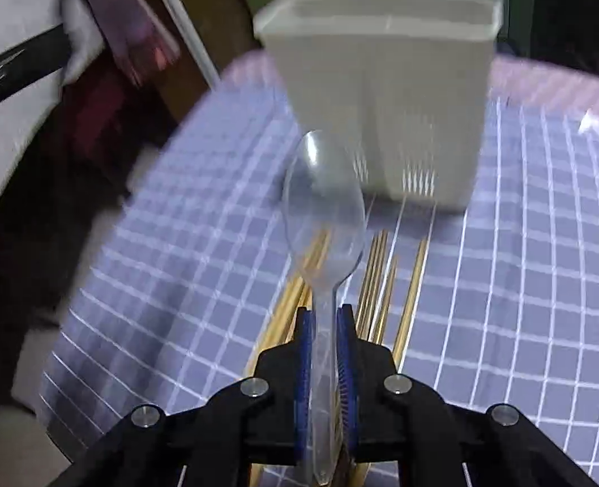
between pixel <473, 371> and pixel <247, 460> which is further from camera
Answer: pixel <473, 371>
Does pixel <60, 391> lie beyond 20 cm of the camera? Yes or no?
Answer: yes
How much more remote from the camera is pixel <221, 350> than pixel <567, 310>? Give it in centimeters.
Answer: 7.1 cm
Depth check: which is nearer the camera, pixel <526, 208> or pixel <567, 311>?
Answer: pixel <567, 311>
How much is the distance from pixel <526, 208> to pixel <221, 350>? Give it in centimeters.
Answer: 28.0 cm
